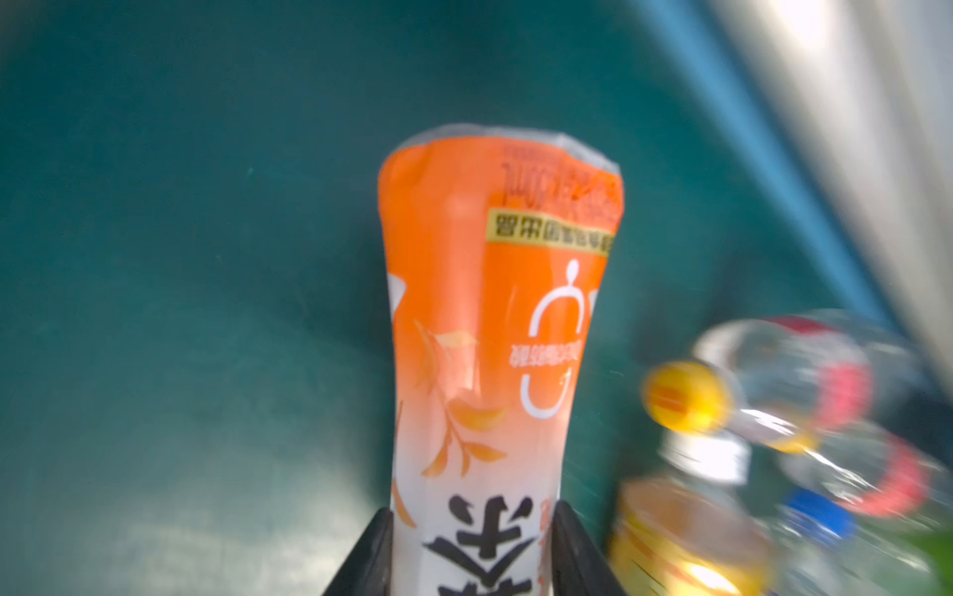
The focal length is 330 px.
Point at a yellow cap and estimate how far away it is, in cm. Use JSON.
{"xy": [686, 396], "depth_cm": 15.4}
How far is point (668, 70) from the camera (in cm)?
17.1
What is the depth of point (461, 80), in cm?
13.4
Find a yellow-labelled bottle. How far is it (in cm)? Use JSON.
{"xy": [690, 545], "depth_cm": 15.3}
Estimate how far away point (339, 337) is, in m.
0.129
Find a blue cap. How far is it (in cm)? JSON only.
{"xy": [809, 507], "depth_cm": 22.8}
